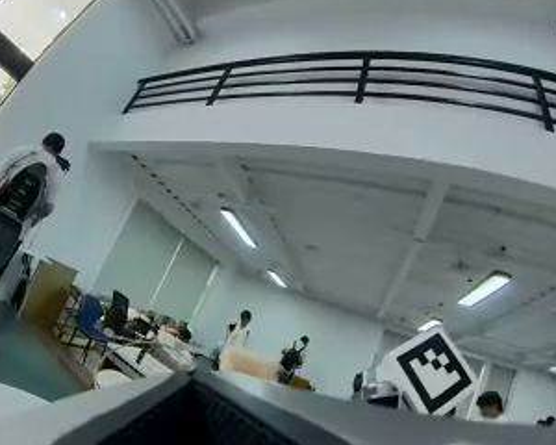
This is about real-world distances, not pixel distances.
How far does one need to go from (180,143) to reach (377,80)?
2.050 metres

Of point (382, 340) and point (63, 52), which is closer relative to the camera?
point (63, 52)

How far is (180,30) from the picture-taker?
14.876 ft

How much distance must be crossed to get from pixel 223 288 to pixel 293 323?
1987mm

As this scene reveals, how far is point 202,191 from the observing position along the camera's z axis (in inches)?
183.92

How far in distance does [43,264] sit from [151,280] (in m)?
2.739

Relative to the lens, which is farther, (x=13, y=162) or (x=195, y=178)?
(x=195, y=178)

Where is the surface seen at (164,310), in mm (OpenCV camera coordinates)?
(-2507, 2032, 5824)

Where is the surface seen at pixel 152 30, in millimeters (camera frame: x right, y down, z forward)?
(-2028, -3584, 4252)

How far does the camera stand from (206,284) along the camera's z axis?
7.106 m

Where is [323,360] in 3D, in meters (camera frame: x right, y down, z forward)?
(1.190, 3.194, 6.413)

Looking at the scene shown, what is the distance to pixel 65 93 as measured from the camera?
2997 millimetres

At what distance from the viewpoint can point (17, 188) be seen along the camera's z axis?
1458mm

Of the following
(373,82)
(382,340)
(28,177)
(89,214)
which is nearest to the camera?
(28,177)

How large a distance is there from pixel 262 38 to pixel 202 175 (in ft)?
7.234

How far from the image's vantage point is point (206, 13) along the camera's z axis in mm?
4304

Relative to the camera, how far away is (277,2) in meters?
3.872

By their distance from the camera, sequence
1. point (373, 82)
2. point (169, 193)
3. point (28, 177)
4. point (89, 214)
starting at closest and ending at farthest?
point (28, 177), point (373, 82), point (89, 214), point (169, 193)

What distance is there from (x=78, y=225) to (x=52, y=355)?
2146 mm

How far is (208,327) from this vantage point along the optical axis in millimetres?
6701

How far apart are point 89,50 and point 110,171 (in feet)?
6.409

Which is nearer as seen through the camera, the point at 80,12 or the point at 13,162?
the point at 13,162

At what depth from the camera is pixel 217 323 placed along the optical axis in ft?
22.085
